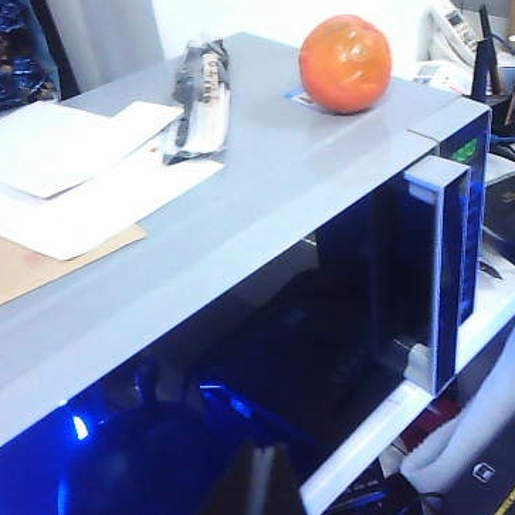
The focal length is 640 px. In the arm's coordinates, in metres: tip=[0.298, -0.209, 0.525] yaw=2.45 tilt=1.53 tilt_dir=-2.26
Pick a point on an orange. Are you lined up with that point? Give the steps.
Orange: at (344, 64)
Where the gripper would land, going straight down: below the picture
Offset right in the picture ≈ 0.010 m
Offset up in the picture ≈ 0.413 m
Picture right, in the arm's axes = (cos(yaw), sin(yaw)) = (cos(2.45), sin(2.45)) = (-0.770, 0.638)
Picture up, in the arm's axes = (-sin(yaw), cos(yaw)) = (-0.638, -0.770)
Move = offset right · picture right + offset up · picture up = 0.010 · (-0.770, 0.638) + 0.413 · (-0.638, -0.770) = (-0.271, -0.312) m
Target = tip + move = (0.298, -0.209) + (-0.271, -0.312) = (0.027, -0.521) m
Length of the move = √((-0.271)² + (-0.312)²) = 0.413 m
Lined up (within 0.02 m)? 0.413 ≥ 0.02, so no
